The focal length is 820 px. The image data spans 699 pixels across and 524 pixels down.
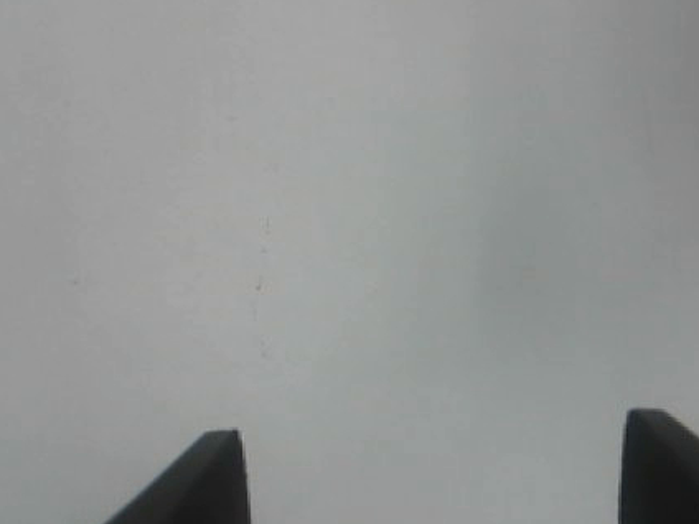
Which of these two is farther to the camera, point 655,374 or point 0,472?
point 0,472

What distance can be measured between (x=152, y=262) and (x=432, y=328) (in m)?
0.09

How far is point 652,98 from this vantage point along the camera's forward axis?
0.25 m

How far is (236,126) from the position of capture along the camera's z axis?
263 millimetres

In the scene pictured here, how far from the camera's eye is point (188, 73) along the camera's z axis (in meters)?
0.26

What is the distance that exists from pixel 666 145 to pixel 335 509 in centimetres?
15.9

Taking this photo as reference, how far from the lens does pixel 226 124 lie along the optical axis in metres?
0.26

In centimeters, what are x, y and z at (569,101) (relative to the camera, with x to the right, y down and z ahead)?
(6.8, -5.0, 25.1)

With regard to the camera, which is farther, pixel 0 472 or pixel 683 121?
pixel 0 472

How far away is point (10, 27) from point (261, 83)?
79 mm

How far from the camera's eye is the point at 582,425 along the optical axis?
0.26 metres

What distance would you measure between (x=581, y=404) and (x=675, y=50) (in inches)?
4.52

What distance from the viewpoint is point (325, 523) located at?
10.83 inches

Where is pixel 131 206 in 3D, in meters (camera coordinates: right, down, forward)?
(-0.069, -0.018, 0.270)

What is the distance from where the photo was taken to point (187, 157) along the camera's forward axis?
0.27 meters

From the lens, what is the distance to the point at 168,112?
26.5 centimetres

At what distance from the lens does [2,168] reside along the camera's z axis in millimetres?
273

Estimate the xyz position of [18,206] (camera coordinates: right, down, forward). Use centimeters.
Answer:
(-10.5, -1.8, 27.4)

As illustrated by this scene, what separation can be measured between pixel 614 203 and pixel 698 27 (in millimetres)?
59

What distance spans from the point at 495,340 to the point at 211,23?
0.13 meters

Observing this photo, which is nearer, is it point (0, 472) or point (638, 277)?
point (638, 277)
